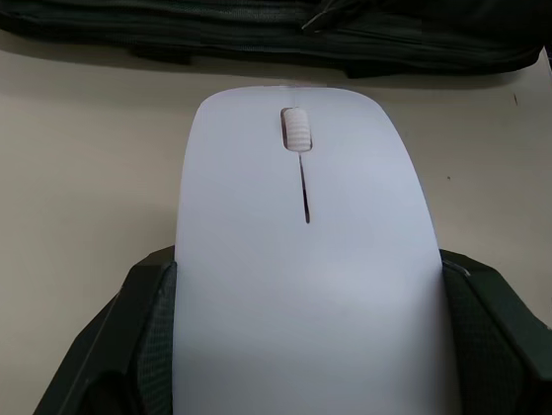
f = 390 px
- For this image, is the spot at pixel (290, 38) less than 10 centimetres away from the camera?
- Nope.
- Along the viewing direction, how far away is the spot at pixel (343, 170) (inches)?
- 3.5 inches.
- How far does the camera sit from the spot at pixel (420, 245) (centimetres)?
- 8.2 centimetres.
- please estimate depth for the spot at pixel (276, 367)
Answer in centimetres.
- 6.9 centimetres.
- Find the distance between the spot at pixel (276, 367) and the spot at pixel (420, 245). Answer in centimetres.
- 3.8 centimetres.
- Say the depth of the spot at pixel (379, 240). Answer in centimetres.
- 8.0 centimetres.
